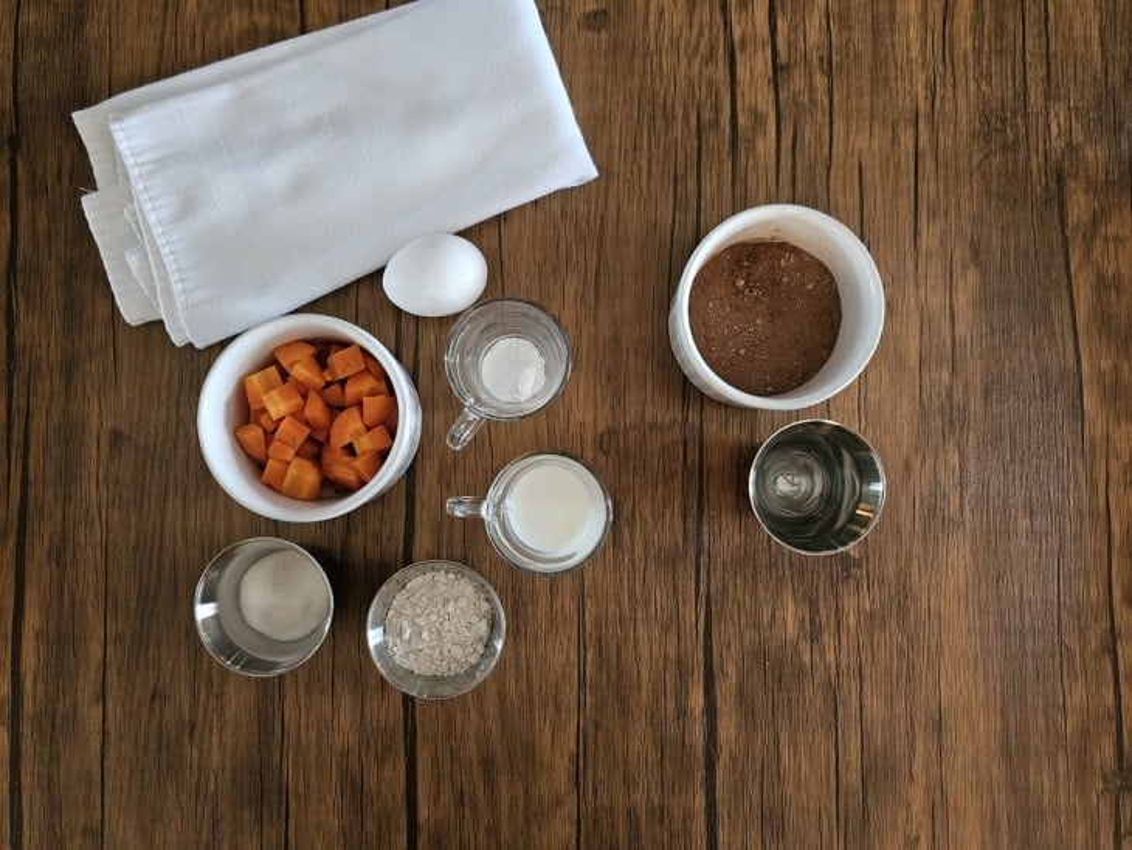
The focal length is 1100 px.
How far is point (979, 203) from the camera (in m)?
0.618
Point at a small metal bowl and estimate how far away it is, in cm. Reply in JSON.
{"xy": [233, 624], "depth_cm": 58.8}
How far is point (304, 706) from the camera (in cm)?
59.4
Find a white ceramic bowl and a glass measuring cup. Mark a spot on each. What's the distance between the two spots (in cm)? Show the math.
White ceramic bowl: at (234, 413), depth: about 57.4 cm
Glass measuring cup: at (504, 363), depth: about 59.1 cm
Offset in the image plane: about 14.3 cm
Depth offset = 59.1 - 57.4 = 1.7 cm
Distance = sqrt(offset in the image plane^2 + depth offset^2) = sqrt(14.3^2 + 1.7^2) = 14.4 cm
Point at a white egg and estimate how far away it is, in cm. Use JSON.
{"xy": [436, 275], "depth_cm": 56.8}
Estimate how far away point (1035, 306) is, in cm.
61.7
